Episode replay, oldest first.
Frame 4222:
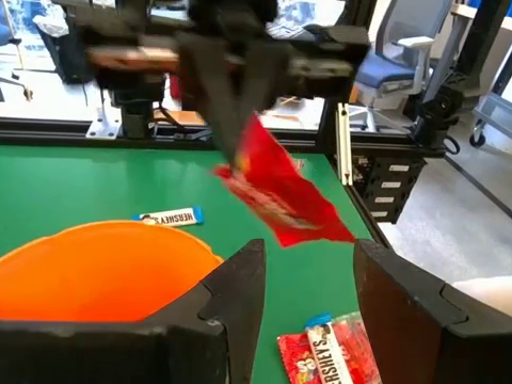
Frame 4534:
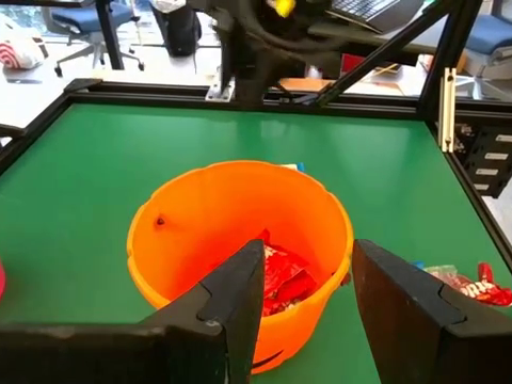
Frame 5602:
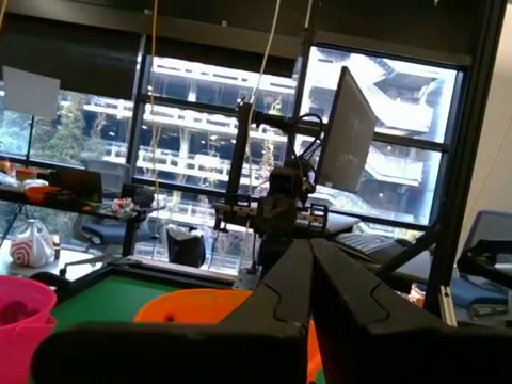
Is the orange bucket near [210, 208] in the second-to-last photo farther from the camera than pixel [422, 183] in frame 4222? no
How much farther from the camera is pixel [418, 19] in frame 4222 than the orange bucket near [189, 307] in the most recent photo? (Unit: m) 2.05
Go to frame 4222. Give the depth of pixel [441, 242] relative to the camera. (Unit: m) 1.78
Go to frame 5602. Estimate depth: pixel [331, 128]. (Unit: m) 0.96
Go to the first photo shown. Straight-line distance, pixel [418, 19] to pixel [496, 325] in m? 2.93
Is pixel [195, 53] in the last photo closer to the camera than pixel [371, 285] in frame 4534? no
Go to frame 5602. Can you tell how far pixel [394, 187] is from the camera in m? 3.39
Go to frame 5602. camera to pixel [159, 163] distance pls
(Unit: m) 3.42
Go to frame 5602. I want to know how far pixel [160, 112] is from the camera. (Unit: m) 3.36
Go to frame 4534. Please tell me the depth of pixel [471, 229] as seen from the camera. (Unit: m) 0.46
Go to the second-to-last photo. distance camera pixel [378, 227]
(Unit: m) 0.46
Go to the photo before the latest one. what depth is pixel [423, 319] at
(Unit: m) 0.06
